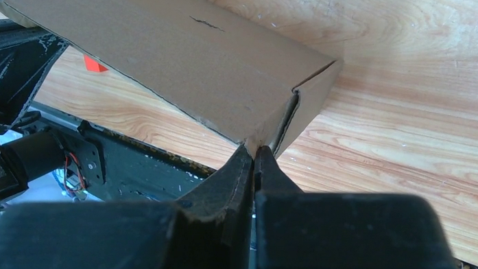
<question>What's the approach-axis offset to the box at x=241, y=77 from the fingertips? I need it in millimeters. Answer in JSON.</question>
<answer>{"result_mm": 27}</answer>
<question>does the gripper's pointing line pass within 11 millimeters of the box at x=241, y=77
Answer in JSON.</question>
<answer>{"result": false}</answer>
